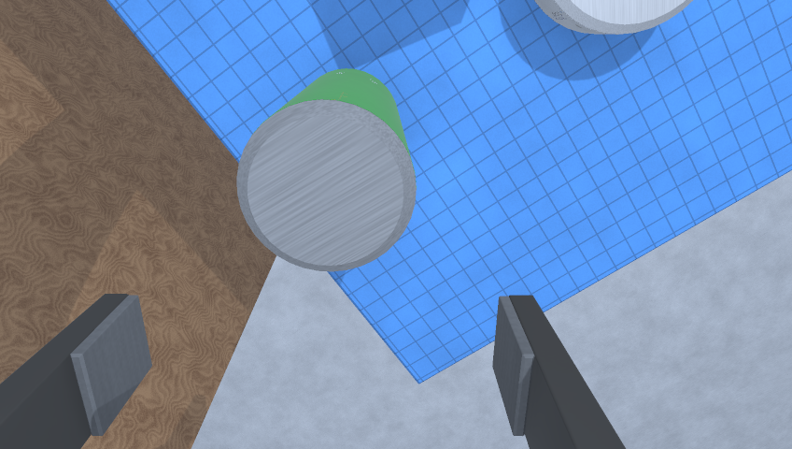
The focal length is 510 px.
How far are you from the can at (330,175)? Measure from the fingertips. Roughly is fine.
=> 2 in.
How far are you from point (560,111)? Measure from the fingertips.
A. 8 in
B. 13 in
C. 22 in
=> A
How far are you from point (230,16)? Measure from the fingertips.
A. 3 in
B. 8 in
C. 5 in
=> B
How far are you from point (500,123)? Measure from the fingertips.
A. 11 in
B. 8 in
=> B
